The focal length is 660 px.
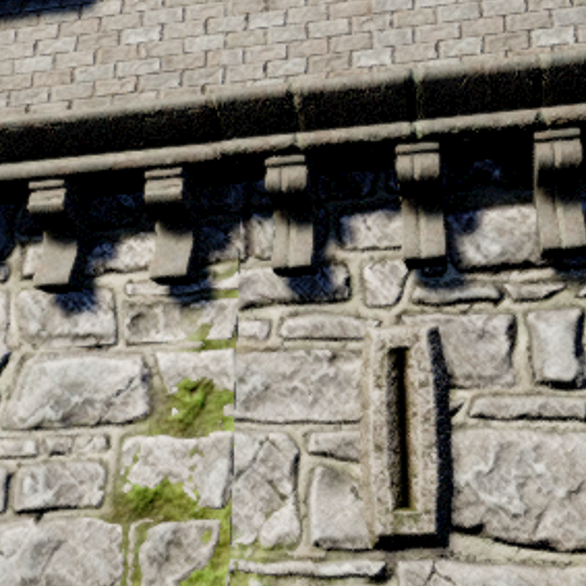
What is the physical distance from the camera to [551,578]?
4.17 metres

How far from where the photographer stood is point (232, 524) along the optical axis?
191 inches

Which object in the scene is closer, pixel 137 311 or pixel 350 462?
pixel 350 462

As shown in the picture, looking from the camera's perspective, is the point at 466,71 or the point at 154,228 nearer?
the point at 466,71

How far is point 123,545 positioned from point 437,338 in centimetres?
279

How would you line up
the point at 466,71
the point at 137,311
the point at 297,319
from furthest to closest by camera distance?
the point at 137,311 > the point at 297,319 > the point at 466,71

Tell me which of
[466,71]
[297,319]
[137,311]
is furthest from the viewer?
[137,311]

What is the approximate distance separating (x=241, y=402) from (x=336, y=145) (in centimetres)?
205

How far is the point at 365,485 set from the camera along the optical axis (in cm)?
462

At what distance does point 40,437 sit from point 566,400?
4.04m

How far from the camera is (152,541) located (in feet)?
16.5

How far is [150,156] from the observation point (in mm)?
5374

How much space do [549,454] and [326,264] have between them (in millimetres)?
2159

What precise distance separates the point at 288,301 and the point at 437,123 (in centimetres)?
175

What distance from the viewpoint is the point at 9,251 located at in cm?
605

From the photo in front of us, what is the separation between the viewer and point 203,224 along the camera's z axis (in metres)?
5.59

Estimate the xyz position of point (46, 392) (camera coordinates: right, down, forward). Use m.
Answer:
(-1.93, 0.80, 5.60)

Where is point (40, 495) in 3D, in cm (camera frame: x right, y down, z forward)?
(-190, 156, 538)

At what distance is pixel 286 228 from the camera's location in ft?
17.0

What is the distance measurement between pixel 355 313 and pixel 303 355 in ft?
1.64

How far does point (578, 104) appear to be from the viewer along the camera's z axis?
455 centimetres

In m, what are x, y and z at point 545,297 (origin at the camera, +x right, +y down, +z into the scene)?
(1.85, 0.03, 4.62)

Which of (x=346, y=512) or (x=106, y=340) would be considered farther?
(x=106, y=340)
